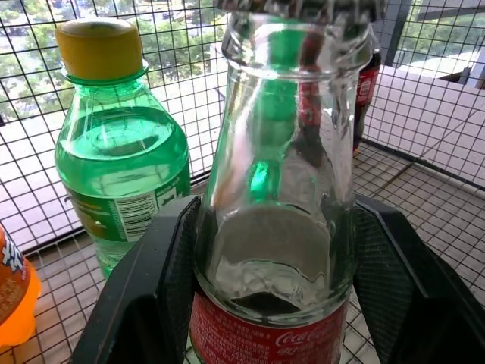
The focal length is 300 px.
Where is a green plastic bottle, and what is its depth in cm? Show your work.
Location: (120, 167)
Edges: (56, 164), (168, 113)
Size in the image = √((168 − 56)² + (164 − 113)²) = 123 px
Actual size ≈ 5.4 cm
Distance from the camera = focal length × actual size ÷ size in the image = 300 × 5.4 ÷ 123 = 13.2 cm
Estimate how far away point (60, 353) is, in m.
0.17
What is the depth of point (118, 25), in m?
0.12
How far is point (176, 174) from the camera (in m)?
0.14
